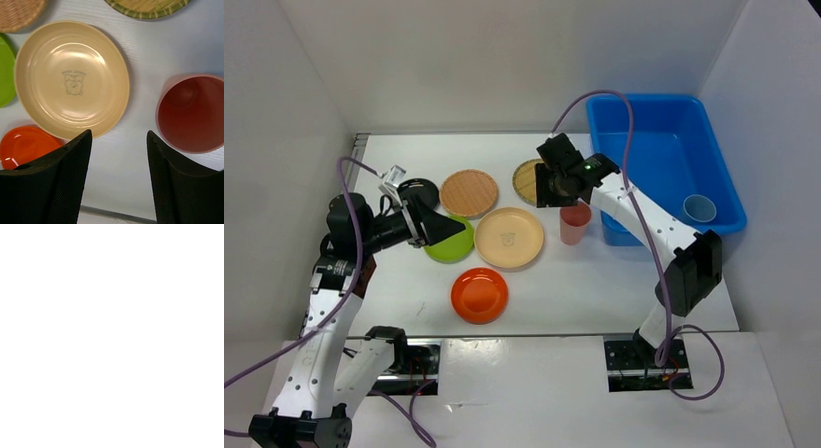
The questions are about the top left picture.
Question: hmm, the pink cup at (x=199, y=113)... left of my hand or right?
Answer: right

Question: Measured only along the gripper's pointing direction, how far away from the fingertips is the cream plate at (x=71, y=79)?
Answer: 16.7cm

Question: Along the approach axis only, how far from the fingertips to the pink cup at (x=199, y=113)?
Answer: 8.7cm

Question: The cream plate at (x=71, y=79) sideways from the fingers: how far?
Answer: left by 9.1cm

